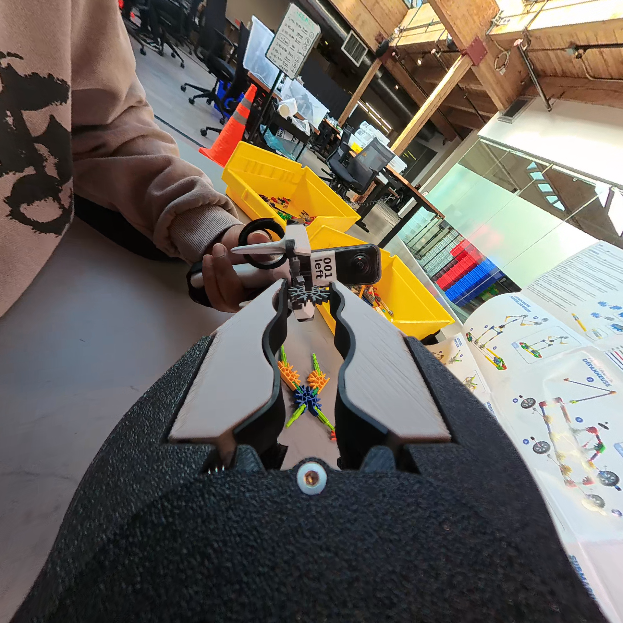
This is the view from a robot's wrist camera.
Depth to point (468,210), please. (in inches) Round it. About 193 in.
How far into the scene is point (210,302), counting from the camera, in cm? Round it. About 25 cm.
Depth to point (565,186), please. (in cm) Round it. About 371 cm.
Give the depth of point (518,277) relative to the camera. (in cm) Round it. About 382 cm.
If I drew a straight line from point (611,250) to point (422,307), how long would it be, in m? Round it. About 0.31 m.
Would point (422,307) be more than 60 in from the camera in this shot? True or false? False.
